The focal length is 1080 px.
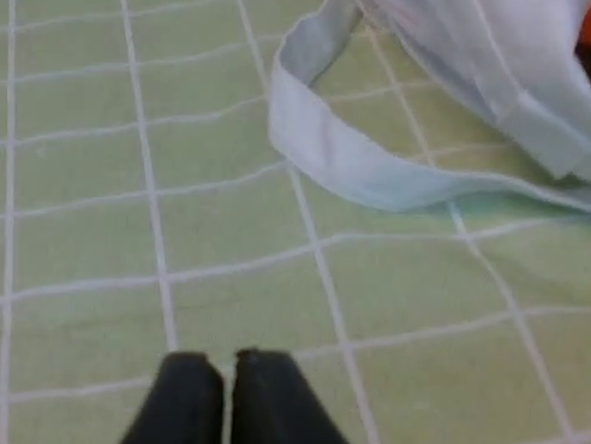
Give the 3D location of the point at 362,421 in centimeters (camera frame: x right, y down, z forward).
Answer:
(1.7, 5.1, 28.7)

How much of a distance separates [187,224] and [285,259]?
0.035m

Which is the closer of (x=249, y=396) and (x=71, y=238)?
(x=249, y=396)

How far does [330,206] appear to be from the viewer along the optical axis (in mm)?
346

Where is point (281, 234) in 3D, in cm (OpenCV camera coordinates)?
(-0.4, 0.4, 33.8)

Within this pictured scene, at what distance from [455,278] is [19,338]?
127mm

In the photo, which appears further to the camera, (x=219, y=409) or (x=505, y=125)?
(x=505, y=125)

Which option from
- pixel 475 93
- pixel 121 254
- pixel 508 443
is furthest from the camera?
pixel 475 93

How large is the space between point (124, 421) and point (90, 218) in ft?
0.267

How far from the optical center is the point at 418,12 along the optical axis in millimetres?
398

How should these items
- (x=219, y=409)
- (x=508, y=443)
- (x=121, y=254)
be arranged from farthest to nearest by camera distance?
1. (x=121, y=254)
2. (x=508, y=443)
3. (x=219, y=409)

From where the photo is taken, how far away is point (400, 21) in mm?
407

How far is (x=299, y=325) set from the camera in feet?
1.017

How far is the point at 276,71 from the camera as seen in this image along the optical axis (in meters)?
0.361

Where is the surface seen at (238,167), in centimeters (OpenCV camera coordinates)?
(-1.9, -1.8, 36.3)

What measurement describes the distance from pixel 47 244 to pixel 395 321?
0.363 ft

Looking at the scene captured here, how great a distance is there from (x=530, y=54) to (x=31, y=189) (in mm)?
166

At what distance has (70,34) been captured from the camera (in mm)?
425

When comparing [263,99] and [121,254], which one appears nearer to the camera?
[121,254]

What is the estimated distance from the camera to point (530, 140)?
31.4 centimetres

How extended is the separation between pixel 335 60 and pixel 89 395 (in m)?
0.172

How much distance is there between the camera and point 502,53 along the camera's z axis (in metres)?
0.299

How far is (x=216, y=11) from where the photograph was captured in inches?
17.21
